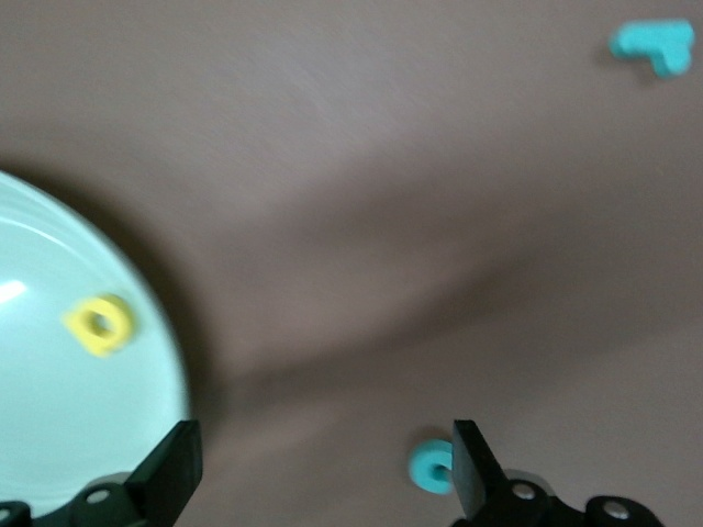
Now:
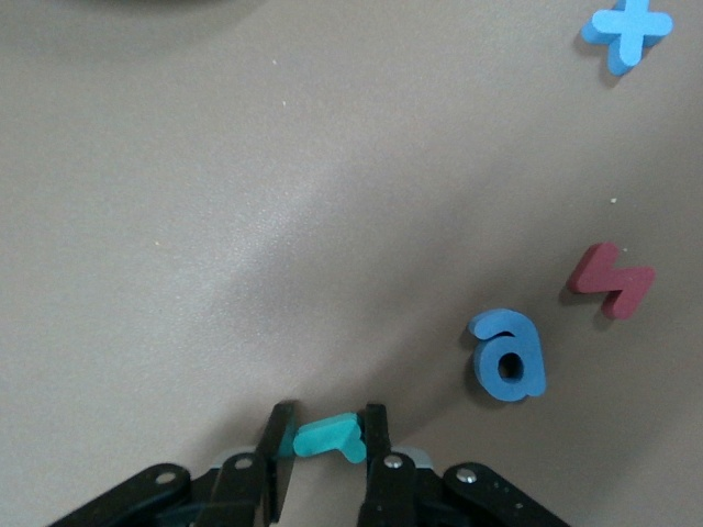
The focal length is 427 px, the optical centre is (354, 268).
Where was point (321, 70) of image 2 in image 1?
out of view
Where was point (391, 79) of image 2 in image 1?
out of view
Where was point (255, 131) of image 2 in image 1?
out of view
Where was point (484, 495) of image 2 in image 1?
on the gripper
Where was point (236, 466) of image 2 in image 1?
on the gripper
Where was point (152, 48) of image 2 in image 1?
out of view
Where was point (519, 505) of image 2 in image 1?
on the gripper
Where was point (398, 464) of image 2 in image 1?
on the gripper
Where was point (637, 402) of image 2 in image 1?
out of view
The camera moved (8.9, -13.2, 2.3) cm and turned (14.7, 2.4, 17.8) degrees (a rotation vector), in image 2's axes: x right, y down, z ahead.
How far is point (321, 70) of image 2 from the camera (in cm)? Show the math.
Match in image 1: out of view, so can't triangulate
Estimated depth ≈ 15.9 cm
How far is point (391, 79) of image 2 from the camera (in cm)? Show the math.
Match in image 1: out of view, so can't triangulate
Estimated depth ≈ 16.0 cm
